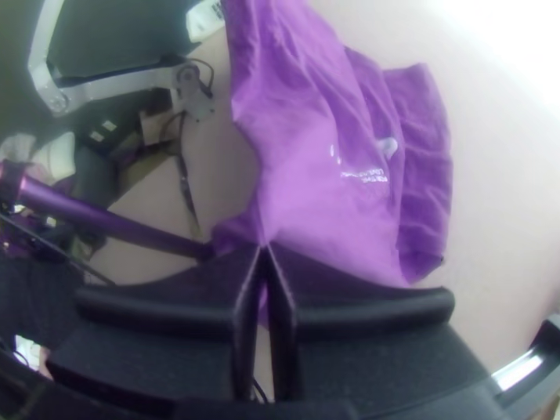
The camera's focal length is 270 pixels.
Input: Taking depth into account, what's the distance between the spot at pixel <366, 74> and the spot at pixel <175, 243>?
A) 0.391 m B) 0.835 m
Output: A)
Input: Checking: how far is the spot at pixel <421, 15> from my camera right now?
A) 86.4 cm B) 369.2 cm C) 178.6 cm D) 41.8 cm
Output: D)
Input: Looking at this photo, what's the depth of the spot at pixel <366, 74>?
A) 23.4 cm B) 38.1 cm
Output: B)
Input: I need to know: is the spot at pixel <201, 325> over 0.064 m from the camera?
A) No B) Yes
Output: A)
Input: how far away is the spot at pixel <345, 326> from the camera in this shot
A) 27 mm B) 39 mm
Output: B)
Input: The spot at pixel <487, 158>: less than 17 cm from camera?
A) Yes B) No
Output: B)
